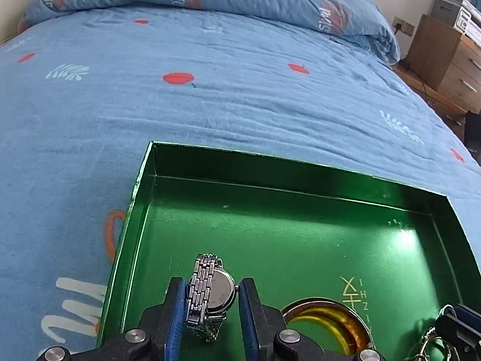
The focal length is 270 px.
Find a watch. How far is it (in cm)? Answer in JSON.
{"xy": [212, 290], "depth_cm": 11.2}
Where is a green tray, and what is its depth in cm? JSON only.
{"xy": [380, 247], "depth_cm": 19.6}
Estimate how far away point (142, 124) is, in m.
0.255
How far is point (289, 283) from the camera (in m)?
0.168
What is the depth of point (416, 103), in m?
0.529
